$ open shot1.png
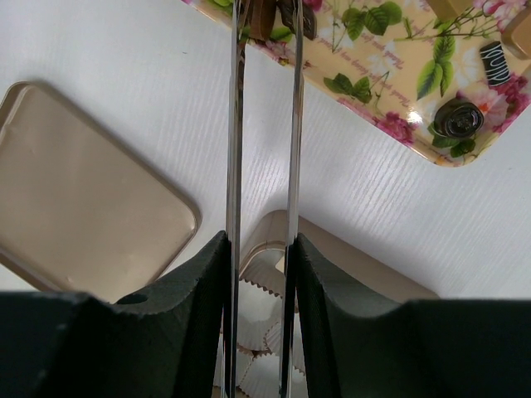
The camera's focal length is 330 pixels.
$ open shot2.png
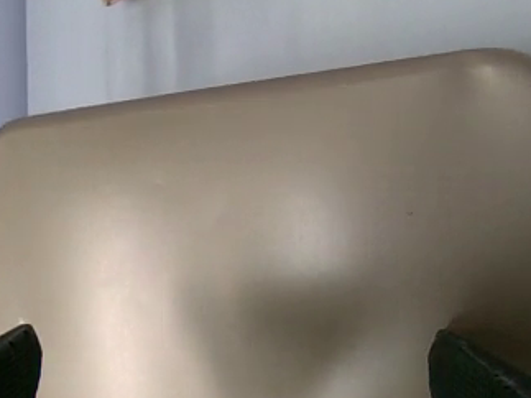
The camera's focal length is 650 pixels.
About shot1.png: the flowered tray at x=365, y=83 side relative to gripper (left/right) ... right
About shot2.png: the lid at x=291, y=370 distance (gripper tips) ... 26 millimeters
